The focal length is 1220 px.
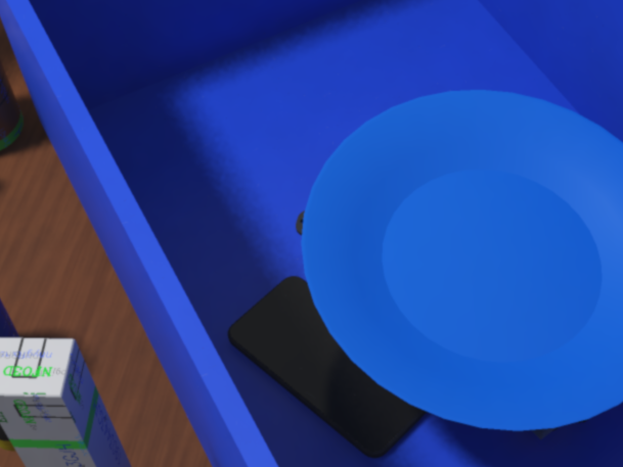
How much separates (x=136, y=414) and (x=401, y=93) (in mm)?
350

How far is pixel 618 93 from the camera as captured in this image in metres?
0.91

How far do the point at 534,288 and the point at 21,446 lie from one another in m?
0.34

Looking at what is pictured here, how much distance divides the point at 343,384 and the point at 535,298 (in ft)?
0.48

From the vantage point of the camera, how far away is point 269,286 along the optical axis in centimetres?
90.4

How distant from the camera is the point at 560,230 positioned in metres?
0.82

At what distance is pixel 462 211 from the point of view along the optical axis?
826 mm

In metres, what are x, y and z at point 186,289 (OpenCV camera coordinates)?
(-0.093, 0.042, 0.909)

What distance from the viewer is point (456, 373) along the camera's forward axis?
75.8cm

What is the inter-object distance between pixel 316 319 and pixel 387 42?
293mm

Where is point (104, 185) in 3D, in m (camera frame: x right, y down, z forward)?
(-0.116, -0.027, 0.690)

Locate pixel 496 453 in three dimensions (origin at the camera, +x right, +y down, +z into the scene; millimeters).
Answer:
(123, 146, 807)

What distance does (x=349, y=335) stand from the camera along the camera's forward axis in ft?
2.48

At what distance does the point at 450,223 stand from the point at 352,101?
223 mm

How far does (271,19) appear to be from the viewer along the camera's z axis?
1.05 metres

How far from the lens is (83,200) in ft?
3.05

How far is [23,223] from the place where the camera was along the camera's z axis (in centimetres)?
96.4
